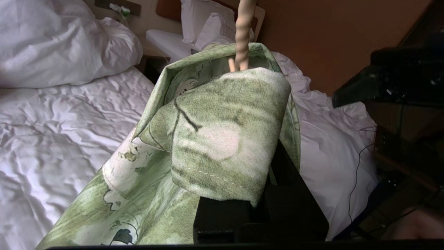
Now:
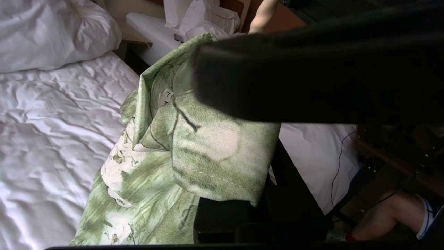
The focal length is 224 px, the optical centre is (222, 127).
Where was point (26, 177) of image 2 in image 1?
[61, 183]
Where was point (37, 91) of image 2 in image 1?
[70, 104]
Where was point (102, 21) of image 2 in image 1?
[126, 39]
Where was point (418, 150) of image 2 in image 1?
[442, 163]
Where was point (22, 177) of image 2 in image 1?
[58, 182]
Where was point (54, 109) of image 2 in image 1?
[84, 120]
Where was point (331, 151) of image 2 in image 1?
[348, 163]
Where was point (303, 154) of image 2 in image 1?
[319, 166]
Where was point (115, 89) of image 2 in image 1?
[138, 102]
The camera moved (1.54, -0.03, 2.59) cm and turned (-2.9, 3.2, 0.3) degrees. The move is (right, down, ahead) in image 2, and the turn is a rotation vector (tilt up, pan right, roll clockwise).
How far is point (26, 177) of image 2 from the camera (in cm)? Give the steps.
Same point in image 1: (61, 183)
Lens distortion: small
With the camera's turn undone = (61, 183) rotated by (2.9, -3.2, -0.3) degrees = (44, 174)
Parallax in x = 44 − 26 = 18 px
Pixels from centre = 44 − 222 = -178 px
Depth = (focal length × move right − pixels from centre × move ahead) ÷ parallax = (224 × 1.54 − (-178) × 2.59) ÷ 18 = (344.96 − (-461.02)) ÷ 18 = 805.98 ÷ 18 = 44.8 cm
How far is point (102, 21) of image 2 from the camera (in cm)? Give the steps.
Same point in image 1: (126, 39)
Lens distortion: small
With the camera's turn undone = (126, 39) rotated by (2.9, -3.2, -0.3) degrees = (108, 24)
Parallax in x = 108 − 102 = 6 px, too small to triangulate
Estimated depth ≈ 98.5 cm
